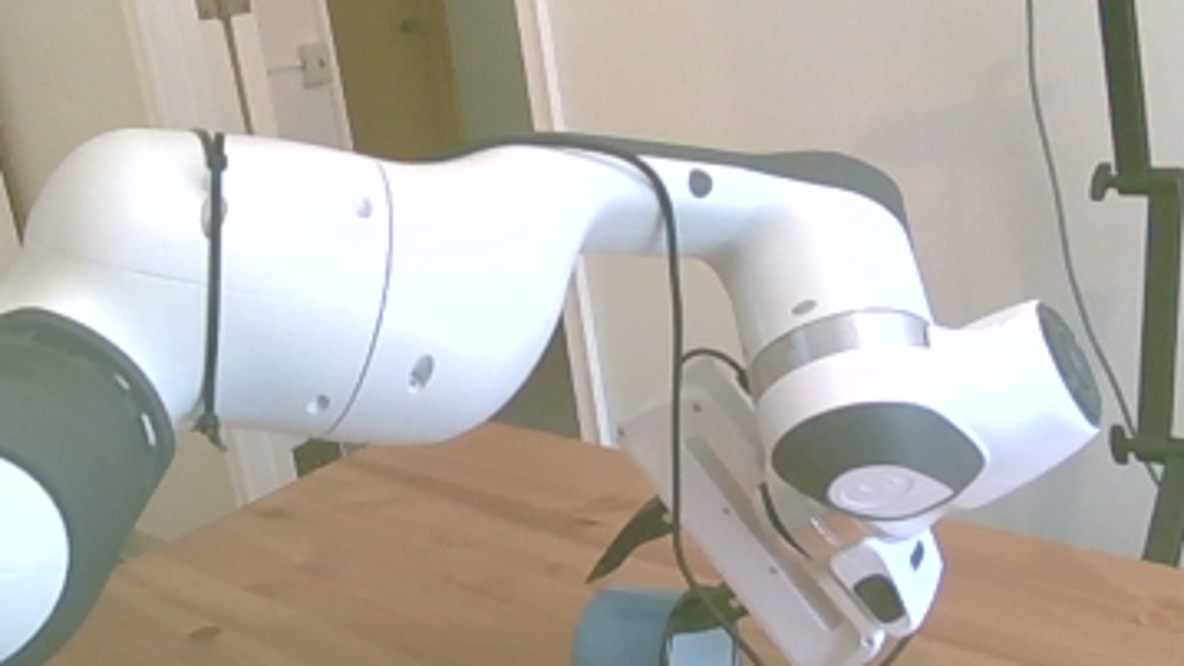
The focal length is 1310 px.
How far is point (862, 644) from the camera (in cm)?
73.7
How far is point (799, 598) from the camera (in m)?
0.751
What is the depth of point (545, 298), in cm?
48.5
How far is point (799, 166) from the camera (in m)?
0.640
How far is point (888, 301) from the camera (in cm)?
60.7
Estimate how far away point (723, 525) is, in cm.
75.7
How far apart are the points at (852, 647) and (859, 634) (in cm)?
1.1
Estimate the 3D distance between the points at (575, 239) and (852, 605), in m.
0.318
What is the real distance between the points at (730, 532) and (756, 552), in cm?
1.9
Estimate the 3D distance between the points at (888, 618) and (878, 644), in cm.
2.8
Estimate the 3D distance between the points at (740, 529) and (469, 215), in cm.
34.7
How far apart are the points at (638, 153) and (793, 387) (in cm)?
12.7
